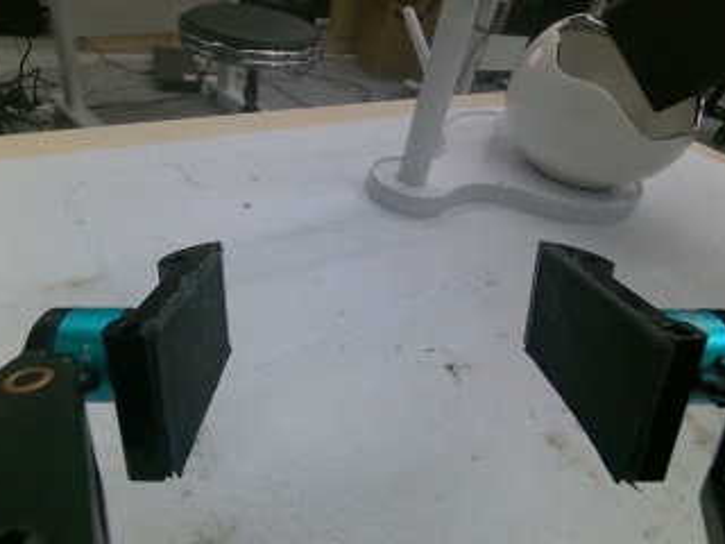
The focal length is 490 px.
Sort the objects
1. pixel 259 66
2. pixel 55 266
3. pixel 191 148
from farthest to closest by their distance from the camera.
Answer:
pixel 259 66 > pixel 191 148 > pixel 55 266

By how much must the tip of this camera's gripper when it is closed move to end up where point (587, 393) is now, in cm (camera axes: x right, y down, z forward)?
(3.7, 1.4, -2.3)

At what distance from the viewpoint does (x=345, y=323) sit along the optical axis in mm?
238

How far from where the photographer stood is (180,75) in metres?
1.96

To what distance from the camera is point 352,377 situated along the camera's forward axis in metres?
0.21

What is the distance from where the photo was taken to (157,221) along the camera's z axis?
0.27 m

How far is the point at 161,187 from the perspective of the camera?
0.30 meters

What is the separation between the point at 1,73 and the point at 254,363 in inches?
83.69

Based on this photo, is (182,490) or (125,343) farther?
(182,490)

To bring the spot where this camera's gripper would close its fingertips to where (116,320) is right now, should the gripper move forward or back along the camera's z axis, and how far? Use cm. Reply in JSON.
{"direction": "back", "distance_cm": 4.1}

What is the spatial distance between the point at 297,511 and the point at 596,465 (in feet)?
0.41

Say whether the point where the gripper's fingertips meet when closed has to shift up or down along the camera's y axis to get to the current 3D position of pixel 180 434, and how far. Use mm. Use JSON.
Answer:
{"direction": "down", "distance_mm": 18}

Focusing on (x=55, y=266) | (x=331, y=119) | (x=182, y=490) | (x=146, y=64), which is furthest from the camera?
(x=146, y=64)

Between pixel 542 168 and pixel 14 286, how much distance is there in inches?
13.69

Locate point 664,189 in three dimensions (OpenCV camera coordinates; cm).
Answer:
(27.4, -7.5, 45.9)

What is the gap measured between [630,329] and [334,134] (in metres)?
0.35

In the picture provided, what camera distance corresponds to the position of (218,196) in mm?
302

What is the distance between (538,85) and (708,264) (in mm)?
176

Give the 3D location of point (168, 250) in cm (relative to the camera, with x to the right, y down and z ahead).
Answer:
(-10.2, -1.1, 25.2)

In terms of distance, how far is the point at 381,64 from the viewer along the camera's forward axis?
254.6 cm

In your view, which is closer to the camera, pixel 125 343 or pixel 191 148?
pixel 125 343

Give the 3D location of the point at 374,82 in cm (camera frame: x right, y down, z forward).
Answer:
(5.9, -96.8, 251.9)

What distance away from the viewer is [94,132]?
331mm

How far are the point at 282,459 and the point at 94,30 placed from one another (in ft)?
5.77

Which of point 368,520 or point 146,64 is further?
point 146,64

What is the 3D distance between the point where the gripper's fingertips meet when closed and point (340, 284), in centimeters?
14.7

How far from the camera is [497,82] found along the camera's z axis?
7.941ft
